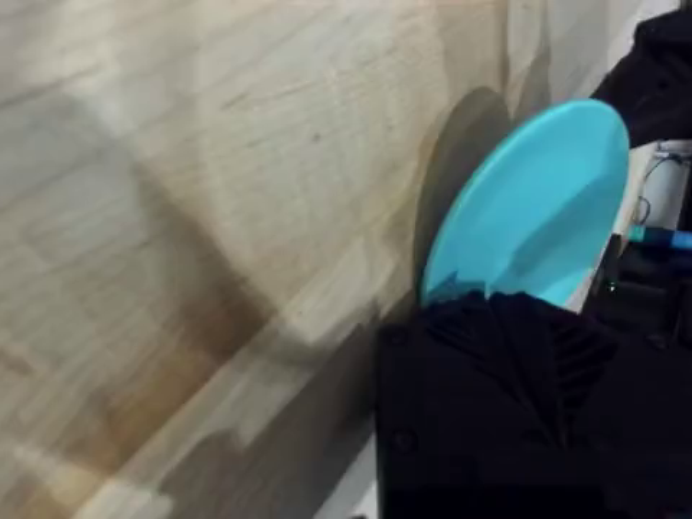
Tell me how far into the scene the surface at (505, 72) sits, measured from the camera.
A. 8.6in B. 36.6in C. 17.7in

A

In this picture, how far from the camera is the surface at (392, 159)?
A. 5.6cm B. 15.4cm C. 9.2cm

B

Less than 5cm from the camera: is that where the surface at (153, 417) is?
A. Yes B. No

B

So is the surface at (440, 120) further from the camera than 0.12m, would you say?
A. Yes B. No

A

